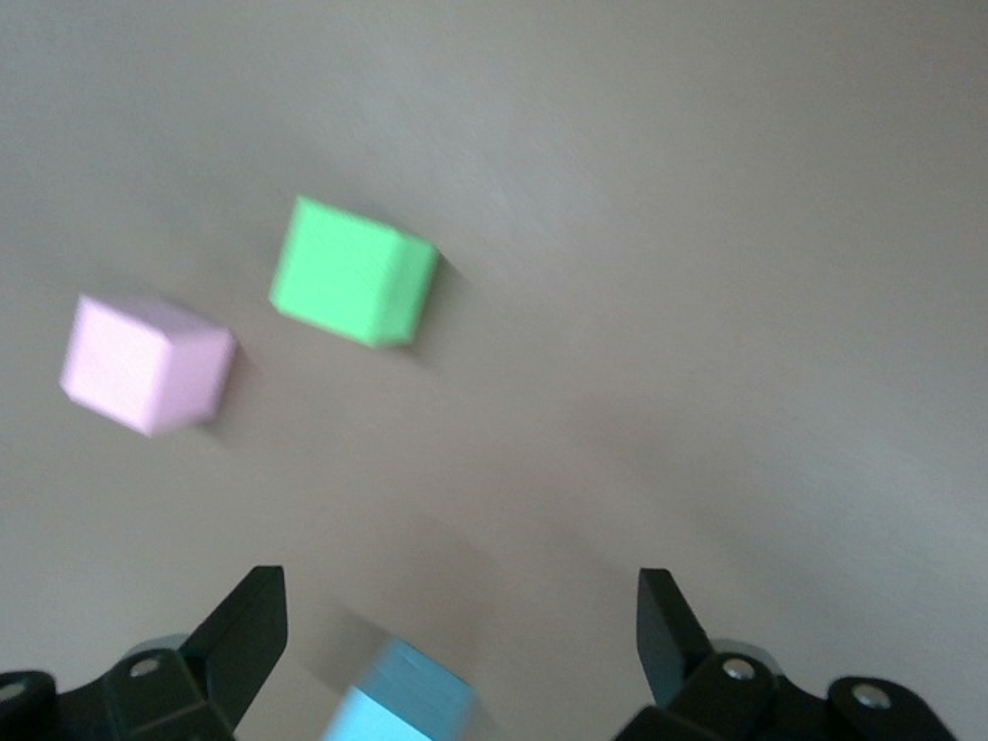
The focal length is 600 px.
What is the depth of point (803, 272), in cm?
33.3
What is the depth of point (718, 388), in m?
0.348
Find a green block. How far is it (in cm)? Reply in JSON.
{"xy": [355, 277], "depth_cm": 31.9}
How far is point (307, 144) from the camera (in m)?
0.380
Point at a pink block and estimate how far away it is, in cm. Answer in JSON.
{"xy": [145, 362], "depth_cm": 34.8}
